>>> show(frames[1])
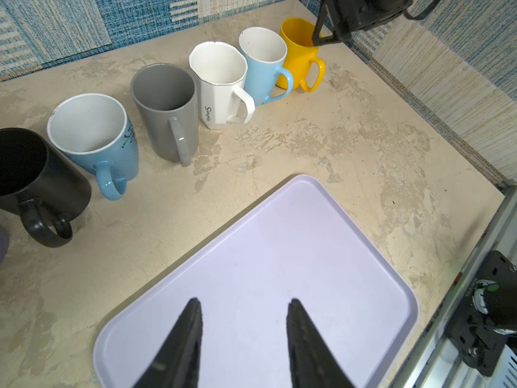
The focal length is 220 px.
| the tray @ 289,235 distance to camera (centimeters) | 35 |
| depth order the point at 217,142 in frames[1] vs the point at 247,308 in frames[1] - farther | point at 217,142 in frames[1] |
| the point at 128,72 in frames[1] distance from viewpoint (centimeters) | 41 |
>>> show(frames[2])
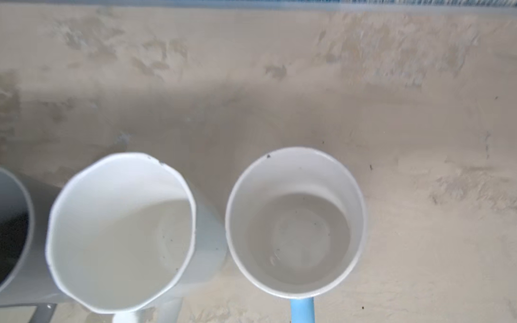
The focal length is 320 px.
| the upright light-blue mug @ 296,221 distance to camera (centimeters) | 27 |
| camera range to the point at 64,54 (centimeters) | 38 |
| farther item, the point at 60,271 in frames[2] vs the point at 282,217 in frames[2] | point at 282,217 in frames[2] |
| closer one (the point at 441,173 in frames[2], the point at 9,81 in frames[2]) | point at 441,173 in frames[2] |
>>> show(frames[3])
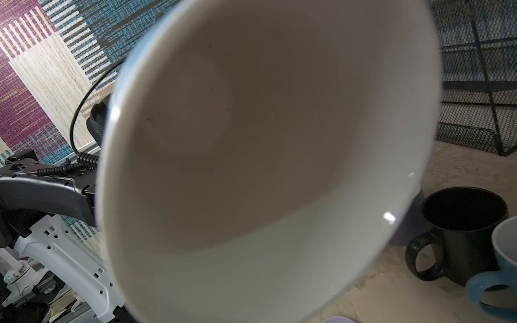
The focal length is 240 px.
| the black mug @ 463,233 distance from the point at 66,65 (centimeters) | 82 |
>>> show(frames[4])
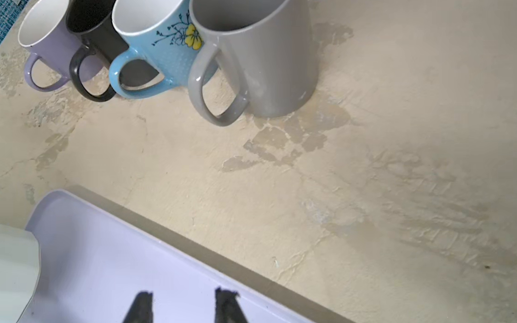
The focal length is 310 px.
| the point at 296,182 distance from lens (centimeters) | 27 |
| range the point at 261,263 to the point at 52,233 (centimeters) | 24 |
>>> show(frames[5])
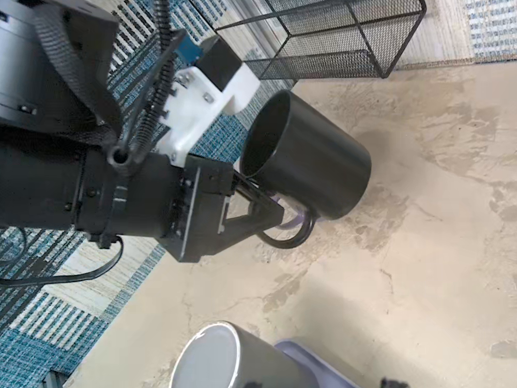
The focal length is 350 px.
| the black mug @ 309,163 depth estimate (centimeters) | 30 |
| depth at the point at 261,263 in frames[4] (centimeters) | 26 |
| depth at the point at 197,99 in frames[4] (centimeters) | 22 |
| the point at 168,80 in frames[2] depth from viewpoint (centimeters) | 35 |
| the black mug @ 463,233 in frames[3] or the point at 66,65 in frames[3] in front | black mug @ 463,233 in frames[3] |
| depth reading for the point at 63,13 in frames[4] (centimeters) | 34 |
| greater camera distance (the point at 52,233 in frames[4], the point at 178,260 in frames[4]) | point at 52,233 in frames[4] |
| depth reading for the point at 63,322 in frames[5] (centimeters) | 70 |
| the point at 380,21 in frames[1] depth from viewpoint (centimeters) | 28 |
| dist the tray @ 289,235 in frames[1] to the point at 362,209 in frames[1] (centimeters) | 15 |
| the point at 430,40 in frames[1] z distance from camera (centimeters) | 50 |
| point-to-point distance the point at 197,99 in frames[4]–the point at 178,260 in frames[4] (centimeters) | 13 |
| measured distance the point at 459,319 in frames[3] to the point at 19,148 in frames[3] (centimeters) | 93 |
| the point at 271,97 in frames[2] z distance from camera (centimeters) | 33 |
